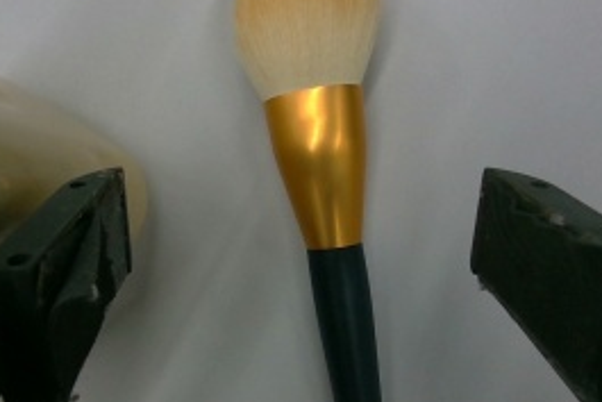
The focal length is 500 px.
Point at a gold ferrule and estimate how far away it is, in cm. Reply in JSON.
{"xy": [314, 116], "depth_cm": 13.9}
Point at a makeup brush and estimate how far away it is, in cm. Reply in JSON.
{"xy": [307, 5], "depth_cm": 13.5}
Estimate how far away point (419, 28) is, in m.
0.160
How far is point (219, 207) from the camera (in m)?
0.165
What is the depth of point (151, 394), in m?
0.164
